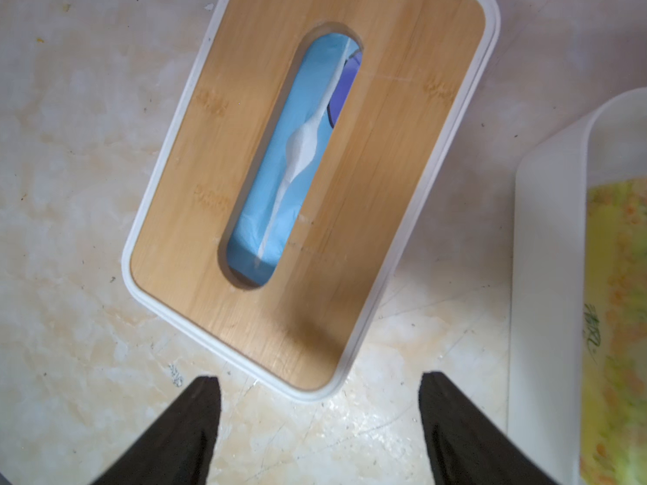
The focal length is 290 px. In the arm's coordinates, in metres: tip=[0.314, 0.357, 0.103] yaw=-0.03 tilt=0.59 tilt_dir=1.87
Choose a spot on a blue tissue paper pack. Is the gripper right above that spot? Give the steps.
Blue tissue paper pack: at (326, 52)
Spot straight below the gripper: (332, 364)
Error right in the image ≈ -0.003 m
Error up in the image ≈ 0.132 m
Image right, in the arm's axes = (cos(yaw), sin(yaw)) = (cos(-0.03), sin(-0.03)) = (1.000, -0.030)
Image up, in the arm's axes = (-sin(yaw), cos(yaw)) = (0.030, 1.000)
Move = error right × image right + error up × image up = -0.003 × (1.000, -0.030) + 0.132 × (0.030, 1.000) = (0.001, 0.132) m
Target = tip + move = (0.314, 0.357) + (0.001, 0.132) = (0.315, 0.489) m
Length of the move = √(0.001² + 0.132²) = 0.132 m
Lined up (within 0.02 m)? 0.132 ≥ 0.02, so no
